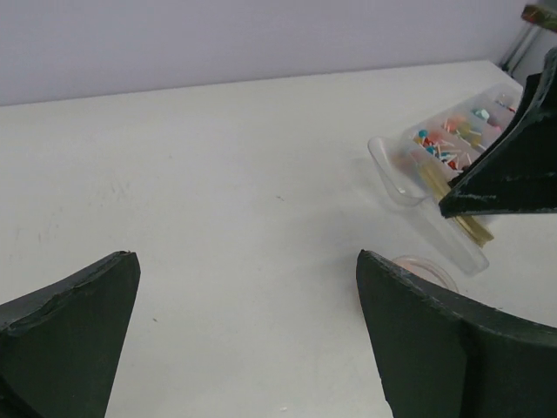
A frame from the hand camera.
(1) Find the depth of the spot at (273, 58). Answer in cm. Round it. Number only.
Solution: 68
(2) The spot at (156, 82) closer than 100 cm to the lens?
Solution: yes
(3) Find the distance between the spot at (156, 82) and the spot at (416, 186). Answer in cm. Round it. Number only.
Solution: 46
(4) Estimate depth: the spot at (318, 57). Answer in cm. Round it. Number only.
Solution: 71
(5) is the spot at (416, 186) closer than 100 cm to the camera
Solution: yes
(6) Can you tell how far the spot at (74, 312) is from the camera? Answer in cm. Round it. Number only.
Solution: 9
(7) What depth does the camera see the spot at (432, 225) at? Answer in cm. Round it. Number only.
Solution: 54
(8) What's the depth of the spot at (541, 146) in this frame? Answer in cm. Round it. Number only.
Solution: 25
